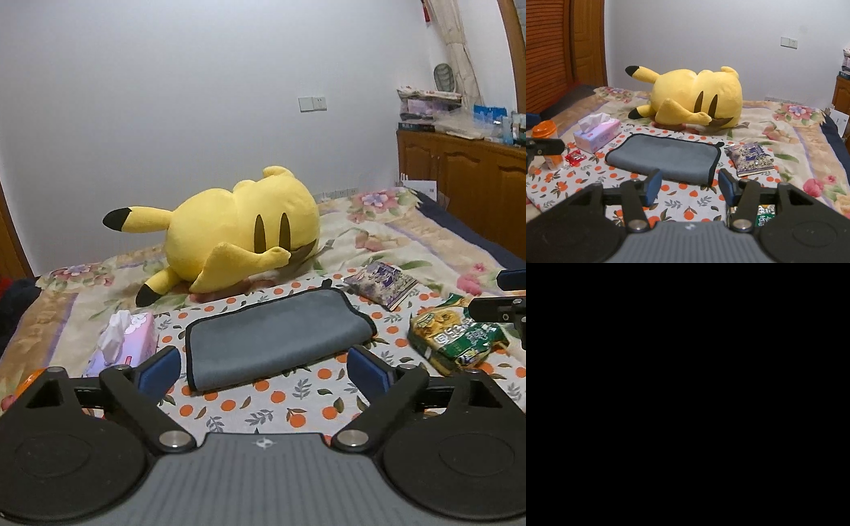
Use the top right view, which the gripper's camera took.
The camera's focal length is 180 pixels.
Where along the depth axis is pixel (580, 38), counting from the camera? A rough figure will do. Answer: 5 ft
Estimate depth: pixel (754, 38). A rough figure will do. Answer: 5 ft
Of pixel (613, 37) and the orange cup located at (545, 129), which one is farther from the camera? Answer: pixel (613, 37)
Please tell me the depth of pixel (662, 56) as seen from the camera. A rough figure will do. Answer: 6 ft
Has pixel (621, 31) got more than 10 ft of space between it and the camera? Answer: no
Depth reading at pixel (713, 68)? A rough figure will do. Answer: 5 ft
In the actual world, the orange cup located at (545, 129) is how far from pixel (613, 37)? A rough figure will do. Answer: 6 ft
